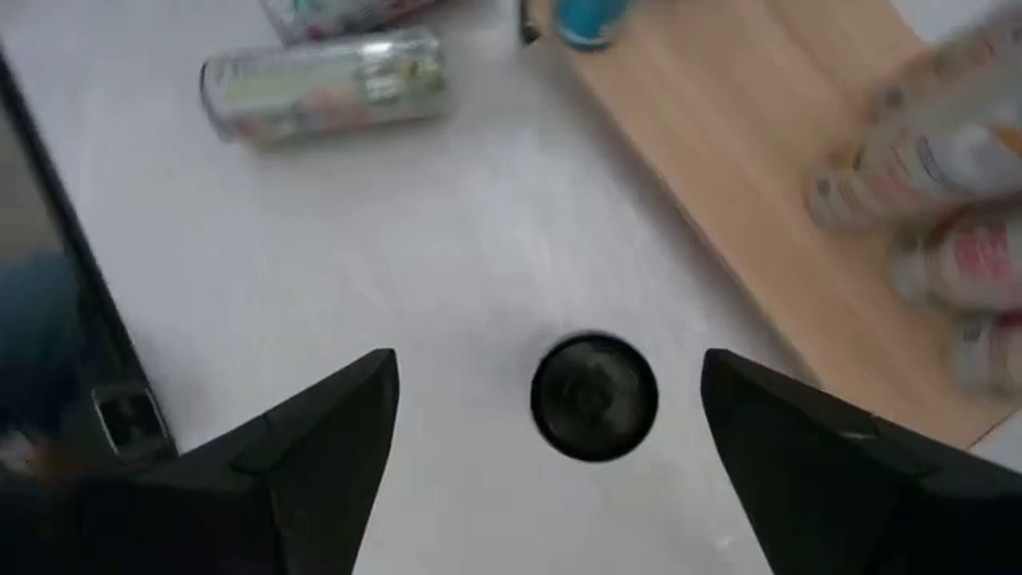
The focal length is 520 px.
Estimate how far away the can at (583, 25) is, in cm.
33.5
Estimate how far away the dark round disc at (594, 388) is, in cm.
22.3
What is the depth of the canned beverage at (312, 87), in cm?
34.7
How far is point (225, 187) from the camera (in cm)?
39.0
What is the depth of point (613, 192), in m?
0.385
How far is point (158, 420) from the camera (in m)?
0.360
